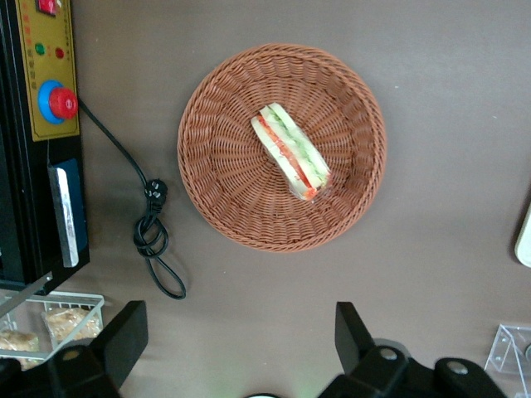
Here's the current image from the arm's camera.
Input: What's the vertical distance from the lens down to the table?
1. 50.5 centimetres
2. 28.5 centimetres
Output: 1. 50.5 centimetres
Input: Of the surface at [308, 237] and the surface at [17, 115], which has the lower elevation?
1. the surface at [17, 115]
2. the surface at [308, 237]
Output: 2. the surface at [308, 237]
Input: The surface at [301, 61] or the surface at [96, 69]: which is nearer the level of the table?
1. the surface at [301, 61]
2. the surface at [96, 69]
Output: 2. the surface at [96, 69]
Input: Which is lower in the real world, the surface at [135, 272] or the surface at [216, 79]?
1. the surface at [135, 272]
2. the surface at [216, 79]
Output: 1. the surface at [135, 272]
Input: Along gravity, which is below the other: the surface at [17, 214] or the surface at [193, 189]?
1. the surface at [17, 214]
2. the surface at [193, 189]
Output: 2. the surface at [193, 189]
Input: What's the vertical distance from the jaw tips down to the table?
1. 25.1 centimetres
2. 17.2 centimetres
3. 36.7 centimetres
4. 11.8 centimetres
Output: 3. 36.7 centimetres
